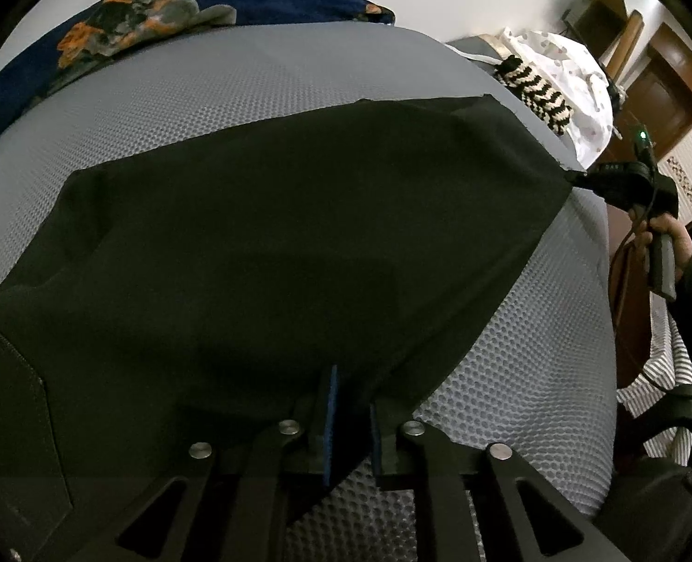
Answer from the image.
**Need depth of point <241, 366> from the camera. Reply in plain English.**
The camera sees point <241, 366> at a depth of 111 millimetres.

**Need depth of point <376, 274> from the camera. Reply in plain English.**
The camera sees point <376, 274> at a depth of 139 millimetres.

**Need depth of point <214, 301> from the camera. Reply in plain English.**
The camera sees point <214, 301> at a depth of 119 millimetres.

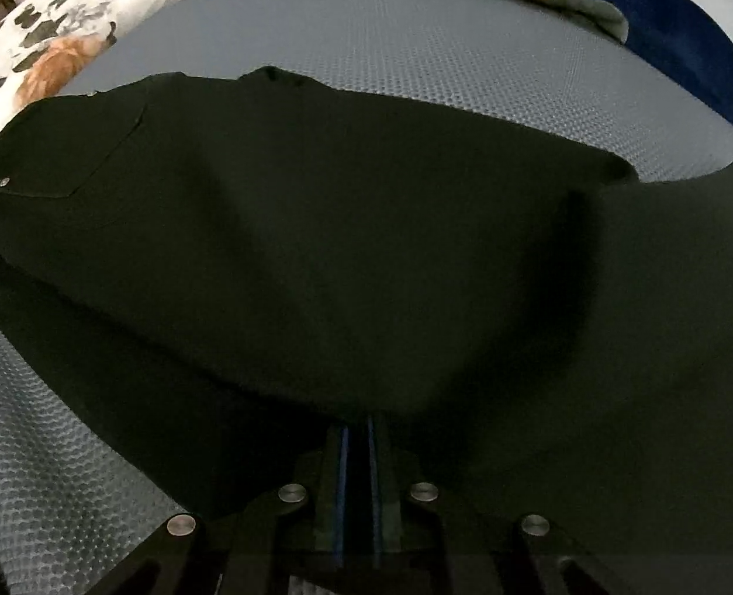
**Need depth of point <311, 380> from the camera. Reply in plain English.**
The camera sees point <311, 380> at a depth of 120 millimetres.

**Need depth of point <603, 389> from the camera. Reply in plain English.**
The camera sees point <603, 389> at a depth of 108 millimetres.

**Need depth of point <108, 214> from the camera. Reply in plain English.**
The camera sees point <108, 214> at a depth of 166 millimetres.

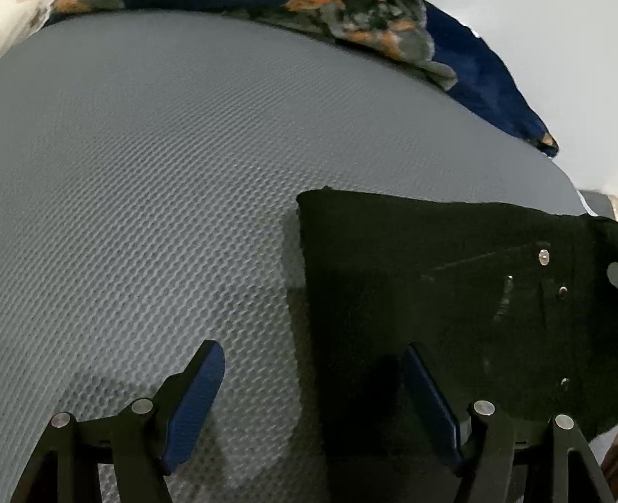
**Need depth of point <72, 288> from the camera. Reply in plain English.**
The camera sees point <72, 288> at a depth of 133 millimetres.

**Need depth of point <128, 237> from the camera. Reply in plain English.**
The camera sees point <128, 237> at a depth of 158 millimetres.

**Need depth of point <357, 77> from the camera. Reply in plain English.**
The camera sees point <357, 77> at a depth of 336 millimetres.

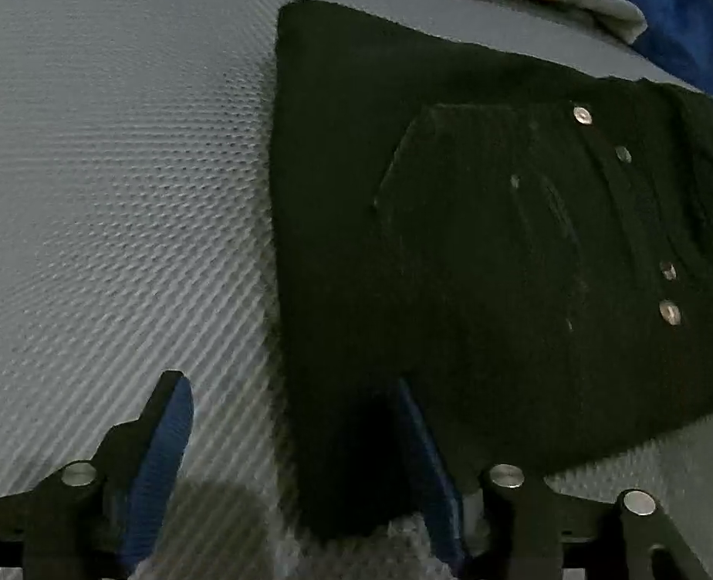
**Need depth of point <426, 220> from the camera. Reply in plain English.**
The camera sees point <426, 220> at a depth of 173 millimetres.

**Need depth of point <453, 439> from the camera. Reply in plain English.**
The camera sees point <453, 439> at a depth of 94 millimetres.

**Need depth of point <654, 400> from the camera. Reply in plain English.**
The camera sees point <654, 400> at a depth of 152 millimetres.

